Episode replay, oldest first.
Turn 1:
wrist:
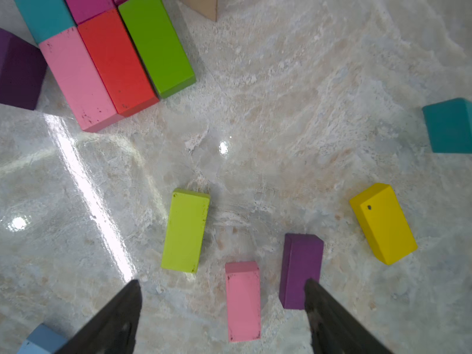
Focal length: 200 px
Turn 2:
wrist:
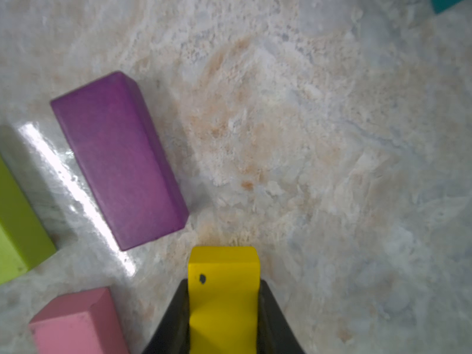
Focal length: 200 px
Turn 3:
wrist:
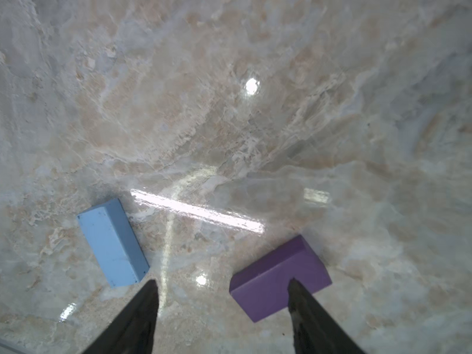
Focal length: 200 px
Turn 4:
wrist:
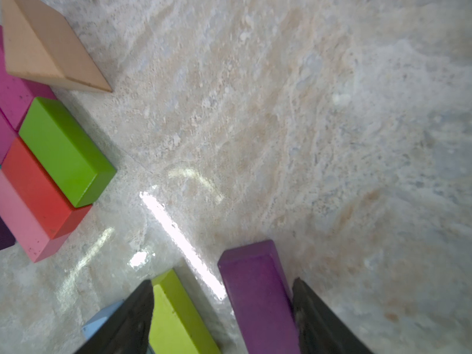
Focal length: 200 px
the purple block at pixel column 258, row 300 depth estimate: 0.096 m.
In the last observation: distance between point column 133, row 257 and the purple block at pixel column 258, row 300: 0.087 m.
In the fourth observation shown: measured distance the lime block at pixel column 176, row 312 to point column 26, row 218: 0.118 m.
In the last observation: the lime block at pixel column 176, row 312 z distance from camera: 0.110 m.
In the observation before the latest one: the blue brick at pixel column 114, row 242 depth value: 0.141 m.
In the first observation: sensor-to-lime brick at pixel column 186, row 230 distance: 0.156 m.
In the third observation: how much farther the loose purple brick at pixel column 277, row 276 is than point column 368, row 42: 0.024 m.
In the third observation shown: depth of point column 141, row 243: 0.156 m.
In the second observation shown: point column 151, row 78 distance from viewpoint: 0.082 m.
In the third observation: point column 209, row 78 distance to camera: 0.119 m.
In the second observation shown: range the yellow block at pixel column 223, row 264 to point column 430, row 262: 0.108 m.
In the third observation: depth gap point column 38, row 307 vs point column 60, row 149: 0.048 m.
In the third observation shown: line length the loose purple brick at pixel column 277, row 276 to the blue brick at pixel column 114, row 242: 0.117 m.
